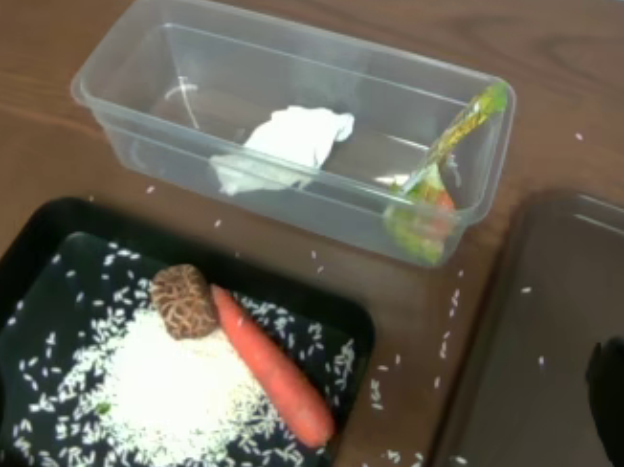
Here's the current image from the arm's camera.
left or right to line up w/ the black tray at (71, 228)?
left

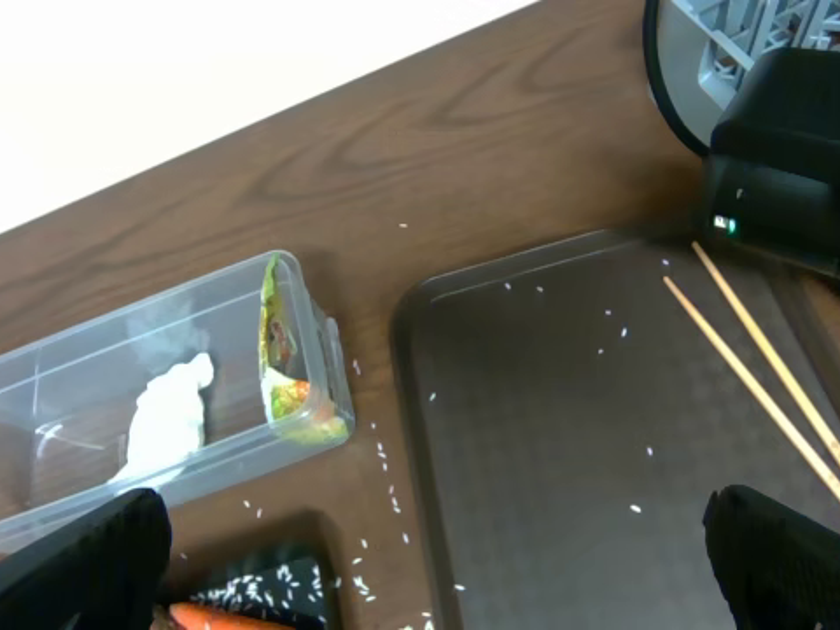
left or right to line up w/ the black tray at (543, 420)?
right

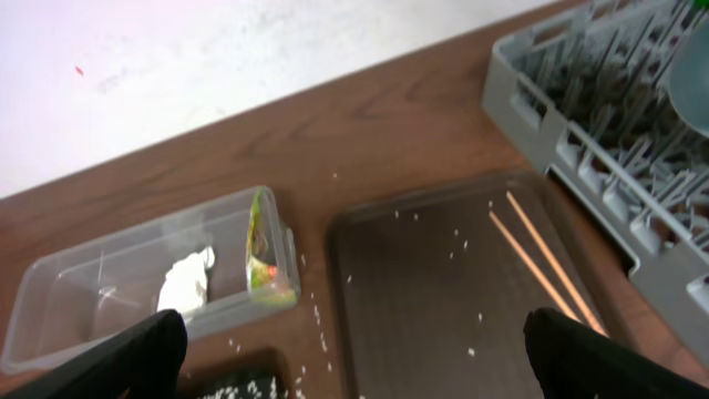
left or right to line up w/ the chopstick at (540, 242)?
right

